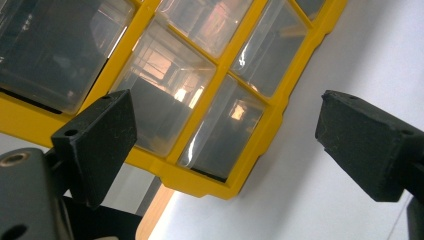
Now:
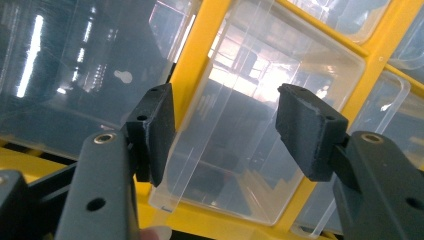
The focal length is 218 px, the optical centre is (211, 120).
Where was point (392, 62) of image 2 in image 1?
[231, 70]
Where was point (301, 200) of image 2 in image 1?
[183, 143]
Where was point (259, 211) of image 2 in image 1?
[158, 149]
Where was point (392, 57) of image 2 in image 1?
[231, 67]
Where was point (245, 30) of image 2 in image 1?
[154, 41]
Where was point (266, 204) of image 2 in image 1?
[162, 145]
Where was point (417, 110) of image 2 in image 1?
[248, 99]
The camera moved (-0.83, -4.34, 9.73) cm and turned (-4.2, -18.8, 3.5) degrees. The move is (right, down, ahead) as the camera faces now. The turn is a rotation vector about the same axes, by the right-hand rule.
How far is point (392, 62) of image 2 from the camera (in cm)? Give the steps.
Match in image 1: (231, 70)
Lens distortion: small
Corrected for the turn = (231, 70) rotated by (4.2, 18.8, -3.5) degrees = (305, 44)
Shift in x = 305 − 392 = -87 px
Pixels from centre = 305 − 211 = 94 px
Depth = (focal length × move right − pixels from centre × move ahead) / shift = (218 × (-0.83) − 94 × 9.73) / (-87) = (-180.94 − 914.62) / (-87) = -1095.56 / (-87) = 12.6 cm
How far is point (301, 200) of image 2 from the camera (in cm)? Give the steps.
Match in image 1: (183, 143)
Lens distortion: small
Corrected for the turn = (183, 143) rotated by (4.2, 18.8, -3.5) degrees = (256, 126)
Shift in y = 126 − 200 = -74 px
Pixels from centre = 126 − 120 = 6 px
Depth = (focal length × move down − pixels from centre × move ahead) / shift = (218 × (-4.34) − 6 × 9.73) / (-74) = (-946.12 − 58.38) / (-74) = -1004.5 / (-74) = 13.6 cm
